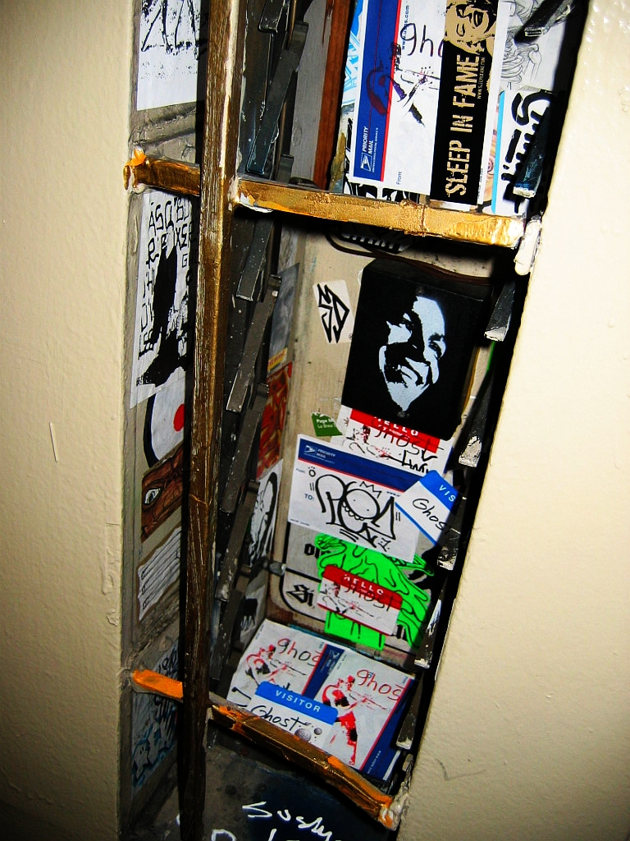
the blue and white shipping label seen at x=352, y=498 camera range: 101 cm
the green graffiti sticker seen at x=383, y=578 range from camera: 103 cm
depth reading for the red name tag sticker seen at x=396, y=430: 96 cm
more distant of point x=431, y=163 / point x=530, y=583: Point x=431, y=163
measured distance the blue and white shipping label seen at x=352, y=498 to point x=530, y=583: 36 cm
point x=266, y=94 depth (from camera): 72 cm
